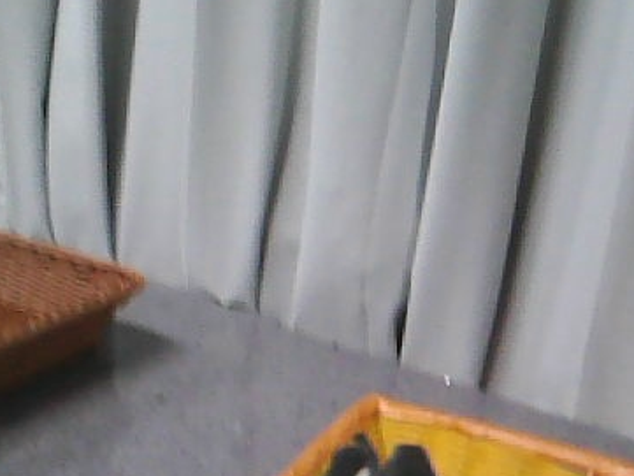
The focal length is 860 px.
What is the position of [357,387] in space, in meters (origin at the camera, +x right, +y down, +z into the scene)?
(0.034, 0.124, 0.710)

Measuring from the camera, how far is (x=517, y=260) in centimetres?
71.4

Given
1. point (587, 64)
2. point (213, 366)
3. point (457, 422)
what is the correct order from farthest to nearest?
point (213, 366)
point (587, 64)
point (457, 422)

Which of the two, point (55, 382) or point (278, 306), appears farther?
point (278, 306)

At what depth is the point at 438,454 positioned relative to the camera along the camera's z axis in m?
0.54

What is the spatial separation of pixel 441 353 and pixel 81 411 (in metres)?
0.30

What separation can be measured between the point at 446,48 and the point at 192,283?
350mm

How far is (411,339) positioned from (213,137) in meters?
0.26

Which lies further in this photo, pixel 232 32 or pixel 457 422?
pixel 232 32

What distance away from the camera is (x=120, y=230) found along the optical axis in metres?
0.90

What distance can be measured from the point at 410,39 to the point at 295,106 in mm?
145

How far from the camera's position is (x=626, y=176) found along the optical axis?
627 millimetres

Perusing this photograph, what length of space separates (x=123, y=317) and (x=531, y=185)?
382mm

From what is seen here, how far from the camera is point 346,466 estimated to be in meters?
0.10

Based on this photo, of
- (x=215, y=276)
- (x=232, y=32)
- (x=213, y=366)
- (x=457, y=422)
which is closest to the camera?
(x=457, y=422)

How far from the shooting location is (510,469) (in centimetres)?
52.1

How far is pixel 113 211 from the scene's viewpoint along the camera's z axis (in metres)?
0.91

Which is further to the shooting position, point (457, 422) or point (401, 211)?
point (401, 211)

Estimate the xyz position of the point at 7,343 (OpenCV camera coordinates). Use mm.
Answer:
(-206, 71, 593)

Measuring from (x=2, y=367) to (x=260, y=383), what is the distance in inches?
7.69

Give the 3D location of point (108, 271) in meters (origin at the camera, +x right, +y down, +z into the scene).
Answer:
(-0.173, 0.028, 0.733)

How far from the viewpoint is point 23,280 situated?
0.77m

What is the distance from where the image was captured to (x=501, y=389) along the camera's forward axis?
2.403ft
